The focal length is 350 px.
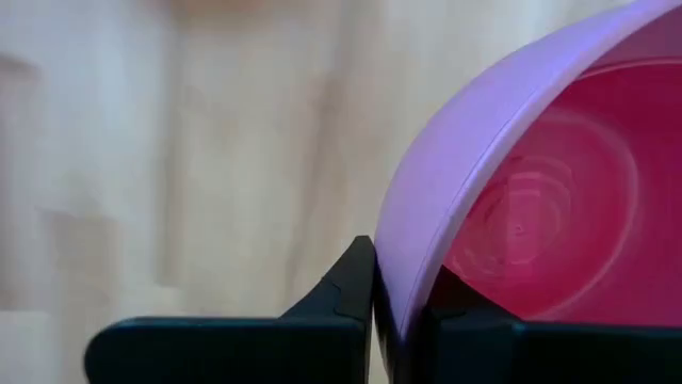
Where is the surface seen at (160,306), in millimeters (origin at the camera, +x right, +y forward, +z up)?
(-154, 288, -93)

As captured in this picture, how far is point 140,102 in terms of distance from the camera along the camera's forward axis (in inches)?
9.52

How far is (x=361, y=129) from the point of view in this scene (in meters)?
0.283

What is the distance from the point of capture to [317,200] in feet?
0.957

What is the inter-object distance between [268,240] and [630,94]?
0.250 metres

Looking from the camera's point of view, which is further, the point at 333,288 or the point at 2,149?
the point at 2,149

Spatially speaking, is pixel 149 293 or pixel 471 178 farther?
pixel 149 293

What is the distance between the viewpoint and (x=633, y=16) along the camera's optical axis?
62mm

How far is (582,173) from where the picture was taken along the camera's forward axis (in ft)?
0.429

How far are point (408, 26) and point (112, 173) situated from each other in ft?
0.818

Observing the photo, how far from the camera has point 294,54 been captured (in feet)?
0.837

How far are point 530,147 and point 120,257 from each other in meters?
0.291

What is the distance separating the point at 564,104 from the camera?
11.8 centimetres

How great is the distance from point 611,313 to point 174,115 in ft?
0.910

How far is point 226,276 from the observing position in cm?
29.3

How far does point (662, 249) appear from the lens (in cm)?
13.4

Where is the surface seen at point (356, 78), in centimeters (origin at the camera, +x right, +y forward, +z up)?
(1.0, 27.0, 9.2)

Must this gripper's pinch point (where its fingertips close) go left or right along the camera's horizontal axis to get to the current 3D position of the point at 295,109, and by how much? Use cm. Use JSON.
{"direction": "left", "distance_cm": 4.7}

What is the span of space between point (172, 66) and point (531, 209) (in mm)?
240

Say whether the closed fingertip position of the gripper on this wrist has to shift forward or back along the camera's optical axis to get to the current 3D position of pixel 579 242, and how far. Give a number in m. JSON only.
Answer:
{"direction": "forward", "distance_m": 0.029}

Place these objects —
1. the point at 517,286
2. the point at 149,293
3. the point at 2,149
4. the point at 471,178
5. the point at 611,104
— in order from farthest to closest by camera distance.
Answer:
1. the point at 149,293
2. the point at 2,149
3. the point at 517,286
4. the point at 611,104
5. the point at 471,178

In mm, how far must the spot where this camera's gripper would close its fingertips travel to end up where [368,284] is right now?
39

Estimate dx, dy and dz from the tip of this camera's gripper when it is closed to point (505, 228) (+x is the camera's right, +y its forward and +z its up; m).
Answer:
(0.052, 0.023, 0.006)

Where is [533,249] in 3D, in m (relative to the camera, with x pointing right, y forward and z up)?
(0.075, 0.137, -0.021)

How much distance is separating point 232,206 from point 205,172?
1.35 inches

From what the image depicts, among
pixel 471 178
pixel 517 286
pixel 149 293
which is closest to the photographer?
pixel 471 178
